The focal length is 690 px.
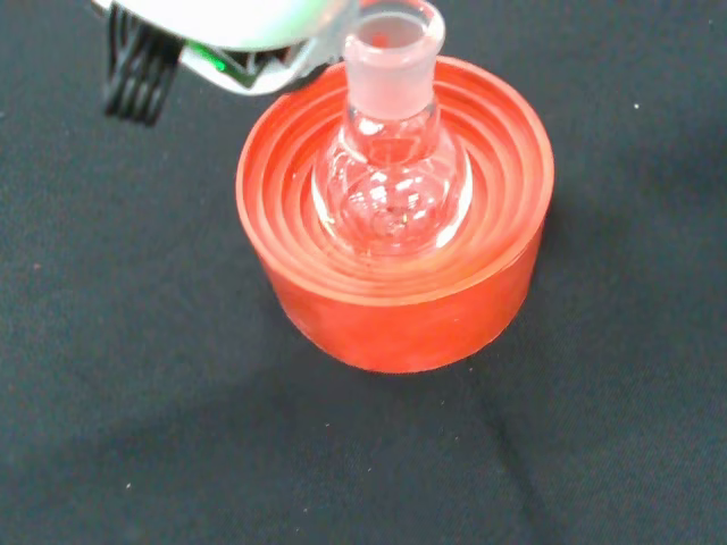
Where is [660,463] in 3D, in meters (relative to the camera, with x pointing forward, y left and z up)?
(0.205, -0.086, -0.056)

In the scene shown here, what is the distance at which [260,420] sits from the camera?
0.22 meters

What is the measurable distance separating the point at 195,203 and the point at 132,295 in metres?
0.04

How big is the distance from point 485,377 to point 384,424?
0.117 ft

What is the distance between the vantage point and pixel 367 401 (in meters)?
0.22

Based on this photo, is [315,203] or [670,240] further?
[670,240]

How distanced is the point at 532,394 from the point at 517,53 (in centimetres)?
15.1

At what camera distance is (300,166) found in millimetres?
227

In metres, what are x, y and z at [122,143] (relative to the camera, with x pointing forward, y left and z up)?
(0.289, 0.101, 0.054)

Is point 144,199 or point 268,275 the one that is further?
point 144,199

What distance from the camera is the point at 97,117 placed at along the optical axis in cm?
29.7

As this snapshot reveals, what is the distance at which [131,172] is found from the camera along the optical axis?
281 mm

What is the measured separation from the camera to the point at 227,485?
214 mm

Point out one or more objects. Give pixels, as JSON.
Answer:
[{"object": "small clear round-bottom flask", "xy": [391, 172]}, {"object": "red ribbed ring stand", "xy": [399, 295]}]

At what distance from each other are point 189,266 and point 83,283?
0.04 m

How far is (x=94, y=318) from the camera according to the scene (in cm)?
24.8

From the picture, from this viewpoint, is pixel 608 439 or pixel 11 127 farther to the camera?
pixel 11 127

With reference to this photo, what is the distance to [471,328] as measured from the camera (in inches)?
8.26
